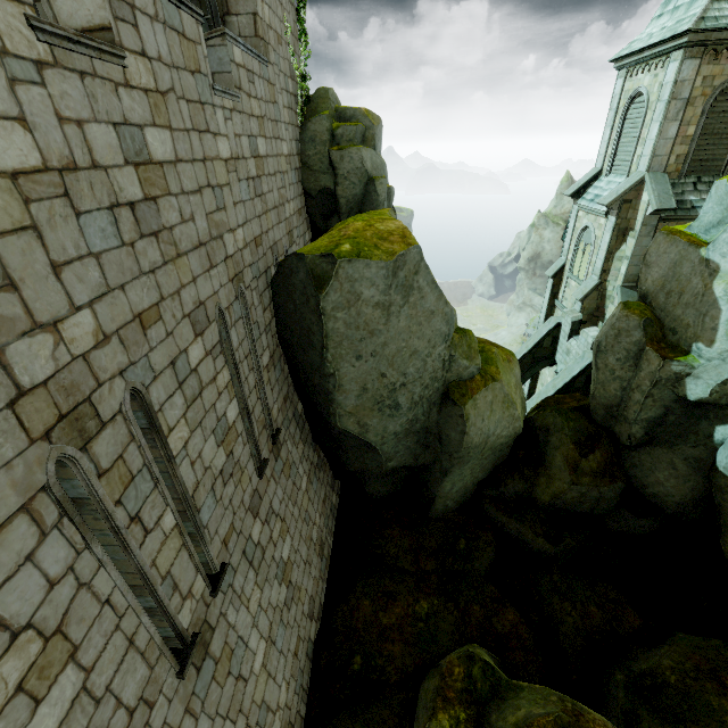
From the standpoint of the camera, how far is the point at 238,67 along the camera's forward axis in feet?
21.2

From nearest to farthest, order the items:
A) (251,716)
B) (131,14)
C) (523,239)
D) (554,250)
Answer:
1. (131,14)
2. (251,716)
3. (554,250)
4. (523,239)

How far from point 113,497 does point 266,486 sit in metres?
4.36

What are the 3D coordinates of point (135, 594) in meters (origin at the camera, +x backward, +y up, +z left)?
(-4.13, -2.62, 2.59)

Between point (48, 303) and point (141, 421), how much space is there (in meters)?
1.66

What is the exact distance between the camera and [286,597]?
7.77m

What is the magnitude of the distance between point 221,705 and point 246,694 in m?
0.74

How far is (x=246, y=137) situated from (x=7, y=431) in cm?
638

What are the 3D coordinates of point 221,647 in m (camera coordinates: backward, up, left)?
(-5.48, -4.27, 2.15)

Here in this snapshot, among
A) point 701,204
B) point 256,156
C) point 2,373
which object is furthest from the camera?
point 701,204

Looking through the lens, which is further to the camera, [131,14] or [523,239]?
[523,239]

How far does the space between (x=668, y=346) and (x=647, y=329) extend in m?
0.54

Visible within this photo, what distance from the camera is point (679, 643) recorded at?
26.1 ft

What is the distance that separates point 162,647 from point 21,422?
3299mm

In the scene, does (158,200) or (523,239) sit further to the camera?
(523,239)

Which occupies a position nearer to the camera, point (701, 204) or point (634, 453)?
point (634, 453)

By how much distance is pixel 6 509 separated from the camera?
2553mm

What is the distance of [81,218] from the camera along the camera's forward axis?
3186 millimetres

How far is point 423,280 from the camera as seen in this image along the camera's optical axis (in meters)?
7.22

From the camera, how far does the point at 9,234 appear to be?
2584mm

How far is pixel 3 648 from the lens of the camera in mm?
2533

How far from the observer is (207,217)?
5379 mm

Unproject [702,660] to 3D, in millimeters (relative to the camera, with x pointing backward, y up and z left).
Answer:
(-7484, -6093, -6958)
